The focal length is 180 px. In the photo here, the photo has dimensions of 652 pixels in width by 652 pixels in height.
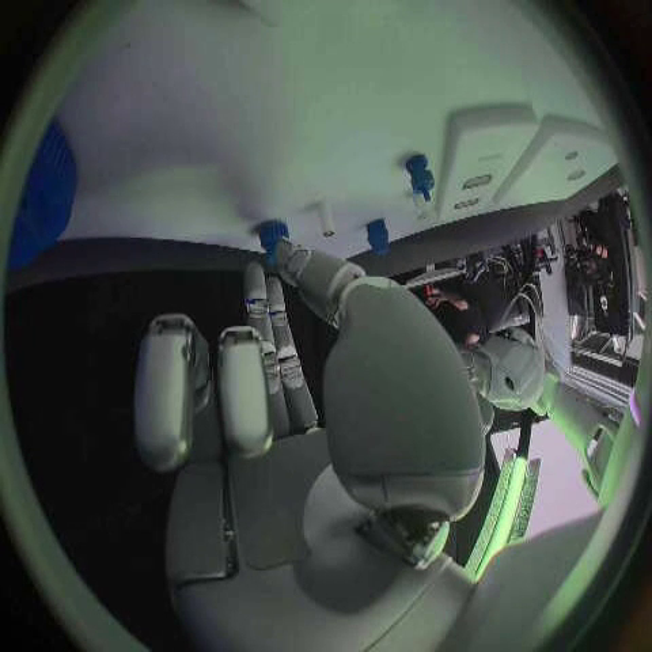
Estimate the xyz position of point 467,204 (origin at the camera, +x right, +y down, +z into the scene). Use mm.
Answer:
(134, -88, 121)

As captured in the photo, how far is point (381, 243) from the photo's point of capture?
6.15 inches

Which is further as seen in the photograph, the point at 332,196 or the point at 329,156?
the point at 332,196

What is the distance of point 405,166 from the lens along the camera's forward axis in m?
0.09

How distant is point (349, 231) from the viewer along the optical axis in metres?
0.17

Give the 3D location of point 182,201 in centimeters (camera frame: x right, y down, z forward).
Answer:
(-7.1, -5.1, 7.0)

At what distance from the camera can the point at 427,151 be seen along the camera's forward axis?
0.07 m

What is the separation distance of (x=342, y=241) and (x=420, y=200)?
9.2 cm

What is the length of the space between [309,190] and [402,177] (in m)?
0.06

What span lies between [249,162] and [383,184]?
8.5cm

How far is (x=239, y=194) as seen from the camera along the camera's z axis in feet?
0.28

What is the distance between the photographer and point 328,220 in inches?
4.49

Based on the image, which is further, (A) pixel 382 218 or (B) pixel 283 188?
(A) pixel 382 218

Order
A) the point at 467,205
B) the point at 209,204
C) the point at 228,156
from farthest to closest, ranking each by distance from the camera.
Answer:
the point at 467,205 → the point at 209,204 → the point at 228,156

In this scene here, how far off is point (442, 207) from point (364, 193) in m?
0.08

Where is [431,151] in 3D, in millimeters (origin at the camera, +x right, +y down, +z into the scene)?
(63, -79, 75)

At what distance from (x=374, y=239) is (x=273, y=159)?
0.11m

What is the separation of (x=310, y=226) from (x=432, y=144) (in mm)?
101

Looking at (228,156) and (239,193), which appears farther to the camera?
(239,193)

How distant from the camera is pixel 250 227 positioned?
118 mm

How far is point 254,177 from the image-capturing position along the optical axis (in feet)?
0.25

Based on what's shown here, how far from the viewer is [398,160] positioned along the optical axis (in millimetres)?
84

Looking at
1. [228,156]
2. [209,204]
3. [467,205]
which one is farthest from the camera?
[467,205]
